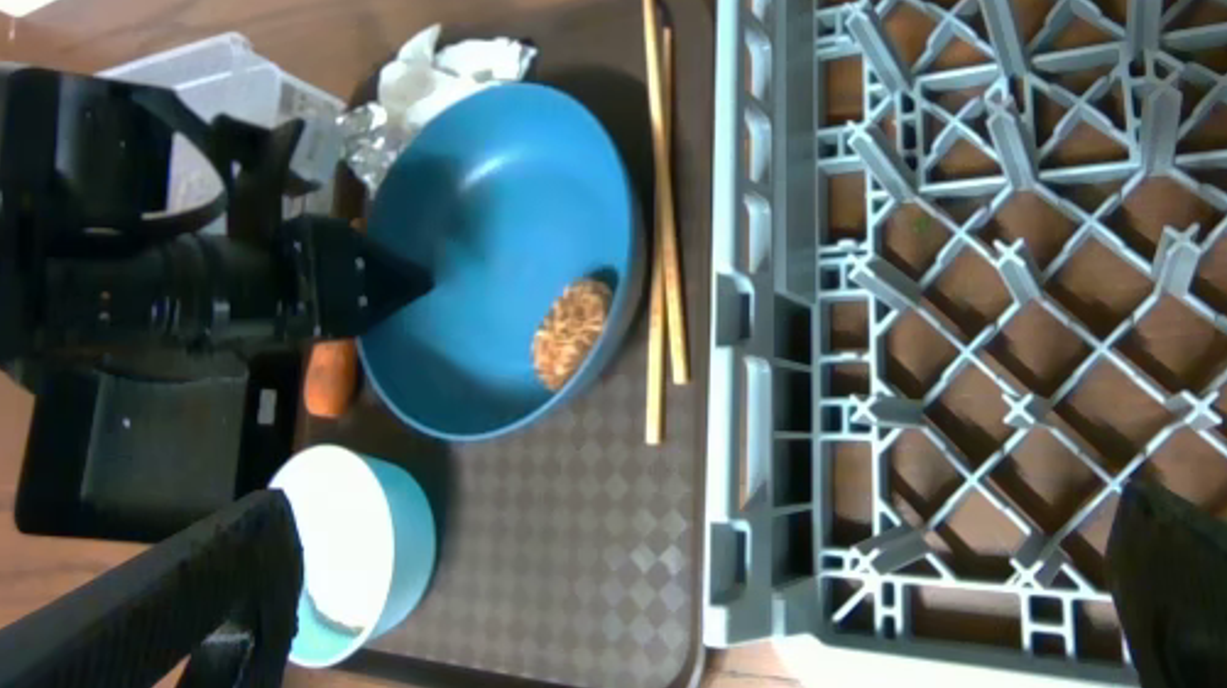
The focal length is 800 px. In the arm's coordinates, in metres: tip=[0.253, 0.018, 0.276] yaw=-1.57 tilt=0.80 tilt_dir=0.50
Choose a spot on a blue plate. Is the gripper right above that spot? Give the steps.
Blue plate: pixel (505, 206)
Spot straight below the gripper: (1008, 492)
Error right in the picture ≈ -0.284 m
Error up in the picture ≈ 0.167 m
Picture right, in the arm's axes = (cos(yaw), sin(yaw)) = (cos(-1.57), sin(-1.57)) = (0.001, -1.000)
Picture up, in the arm's axes = (-sin(yaw), cos(yaw)) = (1.000, 0.001)
Move = error right × picture right + error up × picture up = -0.284 × (0.001, -1.000) + 0.167 × (1.000, 0.001) = (0.167, 0.284) m
New position = tip + move = (0.253, 0.018) + (0.167, 0.284) = (0.420, 0.302) m
Distance to move = √(0.167² + 0.284²) = 0.329 m
Lined up (within 0.02 m)? 0.329 ≥ 0.02, so no
